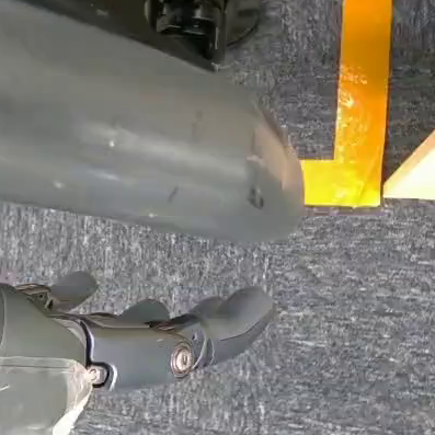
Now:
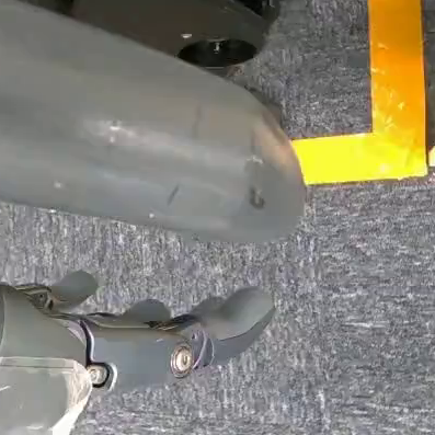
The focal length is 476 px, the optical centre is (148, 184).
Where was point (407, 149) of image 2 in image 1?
[363, 179]
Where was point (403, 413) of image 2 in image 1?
[336, 430]
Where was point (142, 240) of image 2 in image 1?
[106, 243]
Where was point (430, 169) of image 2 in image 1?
[382, 200]
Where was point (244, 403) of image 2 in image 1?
[189, 409]
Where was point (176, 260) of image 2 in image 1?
[137, 265]
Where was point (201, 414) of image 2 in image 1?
[146, 416]
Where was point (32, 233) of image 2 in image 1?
[0, 226]
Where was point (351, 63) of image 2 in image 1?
[320, 90]
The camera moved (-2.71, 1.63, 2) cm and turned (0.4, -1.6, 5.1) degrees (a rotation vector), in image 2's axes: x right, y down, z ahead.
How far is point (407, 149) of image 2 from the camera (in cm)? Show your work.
In image 1: (363, 179)
Lens distortion: small
Corrected for the turn = (363, 179) rotated by (-0.4, 1.6, -5.1) degrees = (378, 162)
Disparity in x = 378 - 407 = -29 px
Pixels from centre = 378 - 148 = 230 px
Depth = (focal length × move right - pixels from centre × move ahead) / disparity = (476 × (-2.71) - 230 × 2) / (-29) = (-1289.96 - 460) / (-29) = -1749.96 / (-29) = 60.3 cm
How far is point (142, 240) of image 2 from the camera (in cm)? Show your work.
In image 1: (106, 243)
Lens distortion: small
Corrected for the turn = (106, 243) rotated by (-0.4, 1.6, -5.1) degrees = (125, 249)
Disparity in x = 125 - 142 = -17 px
Pixels from centre = 125 - 148 = -23 px
Depth = (focal length × move right - pixels from centre × move ahead) / disparity = (476 × (-2.71) - (-23) × 2) / (-17) = (-1289.96 - (-46)) / (-17) = -1243.96 / (-17) = 73.2 cm
